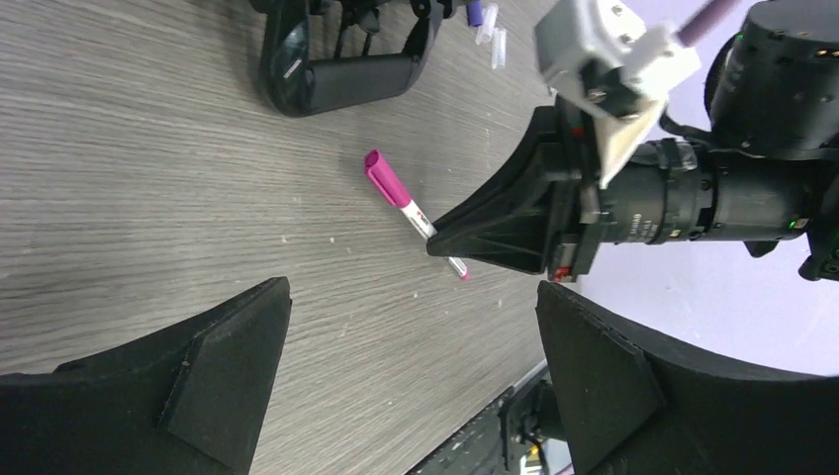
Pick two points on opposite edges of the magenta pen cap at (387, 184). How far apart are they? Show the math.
Actual size: about 3.9 cm
Endpoints: (367, 155), (403, 207)
Size in pixels = sqrt((403 - 367)^2 + (207 - 155)^2) = 63 px
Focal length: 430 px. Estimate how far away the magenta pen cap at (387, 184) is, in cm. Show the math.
Distance = focal length * actual size / size in pixels = 430 * 3.9 / 63 = 26.6 cm
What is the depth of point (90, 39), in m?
0.15
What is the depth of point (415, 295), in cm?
32.1
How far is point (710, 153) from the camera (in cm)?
21.9
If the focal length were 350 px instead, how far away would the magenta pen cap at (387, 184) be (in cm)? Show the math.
Distance = focal length * actual size / size in pixels = 350 * 3.9 / 63 = 21.7 cm
